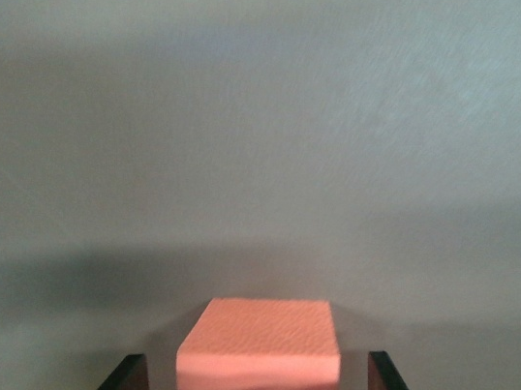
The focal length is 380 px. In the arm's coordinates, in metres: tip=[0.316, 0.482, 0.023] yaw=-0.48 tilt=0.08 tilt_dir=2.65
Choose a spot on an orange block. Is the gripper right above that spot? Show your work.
Orange block: at (260, 379)
Spot straight below the gripper: (259, 357)
Offset right in the image ≈ 0.004 m
Offset up in the image ≈ 0.007 m (measured parallel to the ground, though from here the point appears below the landing spot)
Image right, in the arm's axes = (cos(yaw), sin(yaw)) = (cos(-0.48), sin(-0.48)) = (0.887, -0.462)
Image up, in the arm's axes = (-sin(yaw), cos(yaw)) = (0.462, 0.887)
Move = offset right × image right + offset up × image up = 0.004 × (0.887, -0.462) + 0.007 × (0.462, 0.887) = (0.007, 0.004) m
Target = tip + move = (0.316, 0.482) + (0.007, 0.004) = (0.323, 0.486) m
Length of the move = √(0.007² + 0.004²) = 0.008 m
Lined up (within 0.02 m)? 0.008 < 0.02, so yes
